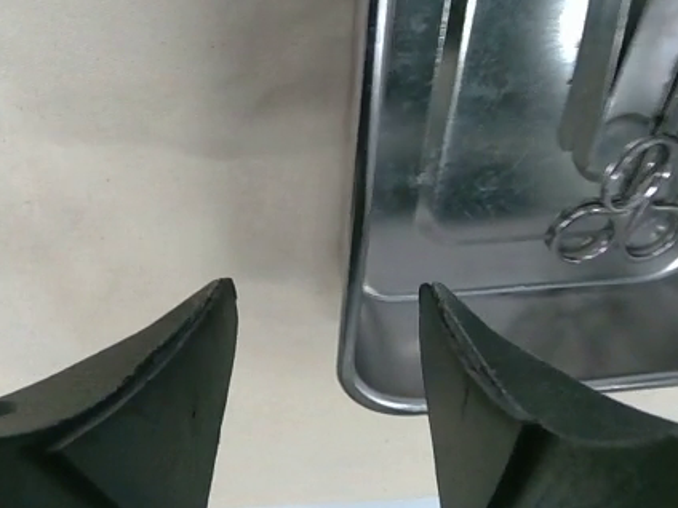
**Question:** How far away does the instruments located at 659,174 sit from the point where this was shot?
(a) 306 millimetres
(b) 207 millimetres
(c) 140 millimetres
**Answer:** (b) 207 millimetres

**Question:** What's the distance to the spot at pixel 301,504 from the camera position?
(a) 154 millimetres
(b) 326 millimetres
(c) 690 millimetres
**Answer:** (b) 326 millimetres

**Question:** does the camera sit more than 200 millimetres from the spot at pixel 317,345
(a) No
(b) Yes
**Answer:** (b) Yes

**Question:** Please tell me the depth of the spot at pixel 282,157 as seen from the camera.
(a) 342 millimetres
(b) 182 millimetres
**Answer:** (b) 182 millimetres

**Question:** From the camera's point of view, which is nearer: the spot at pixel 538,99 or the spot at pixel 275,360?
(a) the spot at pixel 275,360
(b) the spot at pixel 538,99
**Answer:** (b) the spot at pixel 538,99

